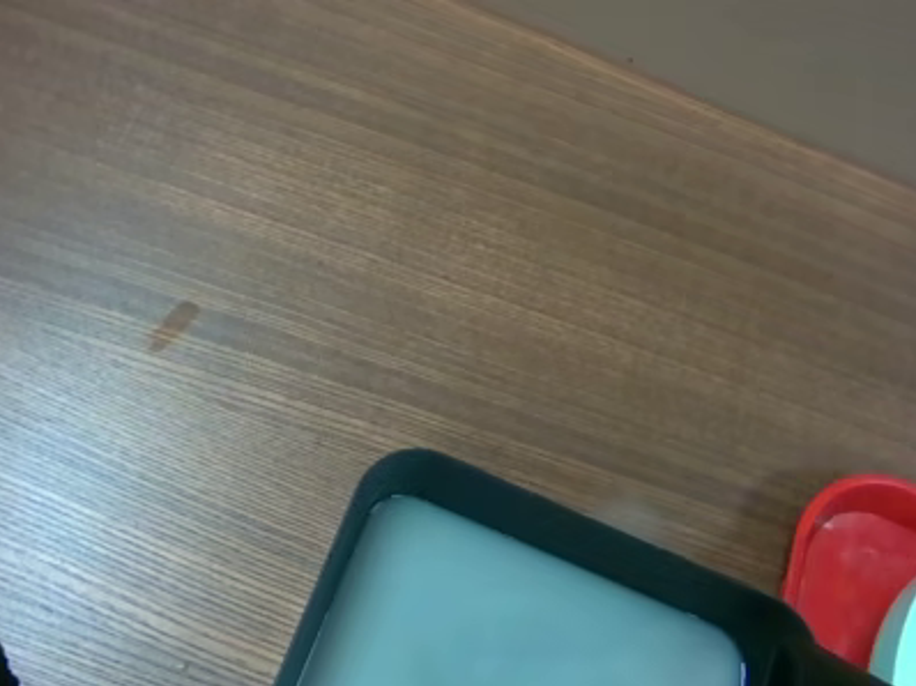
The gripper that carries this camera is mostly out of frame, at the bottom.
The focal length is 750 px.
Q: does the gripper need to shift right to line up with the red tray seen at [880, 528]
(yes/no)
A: Yes
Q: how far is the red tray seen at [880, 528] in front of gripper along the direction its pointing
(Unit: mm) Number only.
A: 216
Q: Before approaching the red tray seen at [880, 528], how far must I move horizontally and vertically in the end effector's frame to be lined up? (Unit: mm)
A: 227 right, then 126 down
